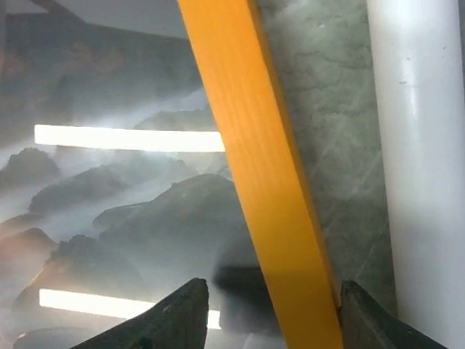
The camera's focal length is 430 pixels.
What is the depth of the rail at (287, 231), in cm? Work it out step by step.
Real span ≈ 2.1 cm
Endpoints: (253, 242), (316, 223)
Apparent span = √((316 − 253)² + (242 − 223)²) = 66 px
Depth = focal length × real span ÷ apparent span = 430 × 2.1 ÷ 66 = 13.7 cm
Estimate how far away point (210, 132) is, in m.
0.149
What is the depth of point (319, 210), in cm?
15.7
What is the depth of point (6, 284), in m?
0.170
